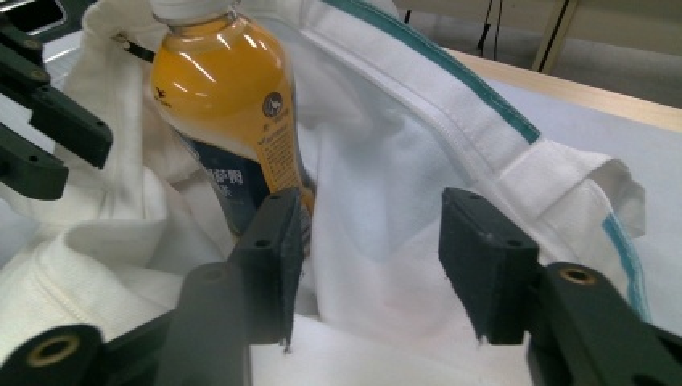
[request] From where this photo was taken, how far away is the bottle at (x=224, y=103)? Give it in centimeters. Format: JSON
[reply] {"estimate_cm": 13.3}
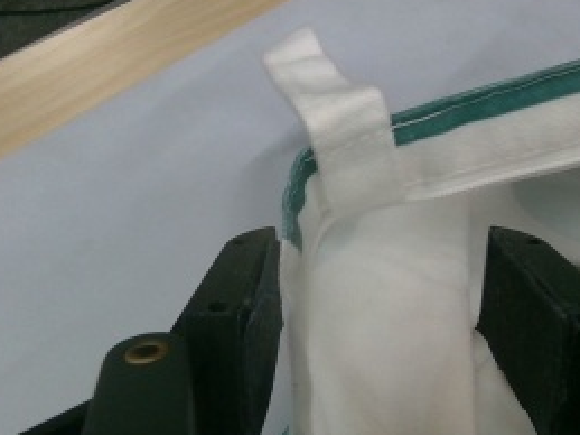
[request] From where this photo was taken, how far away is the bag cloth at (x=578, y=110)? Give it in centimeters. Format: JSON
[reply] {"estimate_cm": 13.9}
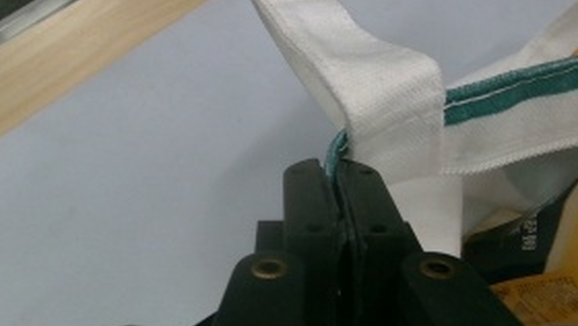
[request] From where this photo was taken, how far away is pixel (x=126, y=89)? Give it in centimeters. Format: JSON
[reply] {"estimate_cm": 27.2}
